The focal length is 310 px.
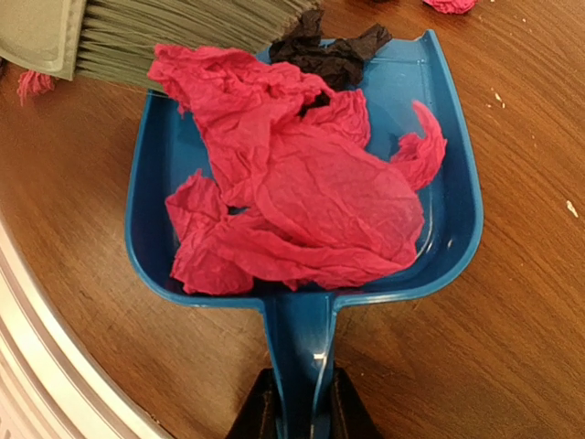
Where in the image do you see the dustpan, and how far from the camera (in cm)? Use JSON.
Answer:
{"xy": [454, 230], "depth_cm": 9.2}

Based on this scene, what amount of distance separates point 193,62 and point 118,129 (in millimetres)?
71

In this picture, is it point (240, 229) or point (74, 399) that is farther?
point (74, 399)

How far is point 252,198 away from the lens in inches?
3.47

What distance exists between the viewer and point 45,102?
0.136 m

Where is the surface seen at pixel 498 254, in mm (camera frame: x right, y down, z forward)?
(77, 14, 101)

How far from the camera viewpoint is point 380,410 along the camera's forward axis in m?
0.095

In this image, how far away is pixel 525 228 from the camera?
0.102m

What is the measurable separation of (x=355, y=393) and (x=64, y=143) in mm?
170

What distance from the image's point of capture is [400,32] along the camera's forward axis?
12.2 cm

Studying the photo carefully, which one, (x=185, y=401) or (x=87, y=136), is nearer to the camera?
(x=185, y=401)

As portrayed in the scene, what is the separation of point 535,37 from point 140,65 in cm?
19.8

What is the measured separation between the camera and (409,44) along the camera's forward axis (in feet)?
0.371

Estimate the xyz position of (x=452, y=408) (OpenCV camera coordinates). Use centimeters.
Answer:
(5.9, 7.2, 9.2)

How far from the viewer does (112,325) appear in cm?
10.8

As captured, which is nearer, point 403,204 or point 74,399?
point 403,204

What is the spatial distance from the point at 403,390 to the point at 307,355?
0.151 feet

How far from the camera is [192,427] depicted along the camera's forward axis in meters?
0.098
